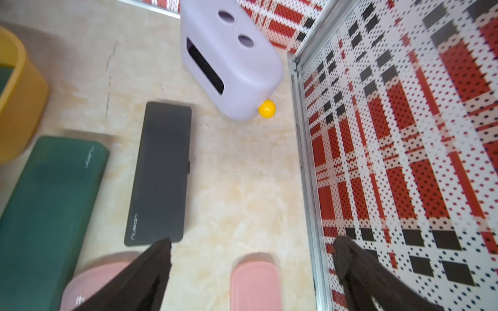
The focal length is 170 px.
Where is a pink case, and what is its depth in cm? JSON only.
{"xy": [255, 283], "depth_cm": 26.3}
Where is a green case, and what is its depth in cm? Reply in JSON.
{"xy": [44, 221], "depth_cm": 19.9}
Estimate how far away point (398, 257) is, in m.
0.247
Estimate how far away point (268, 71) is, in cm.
26.4
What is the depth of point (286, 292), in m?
0.280
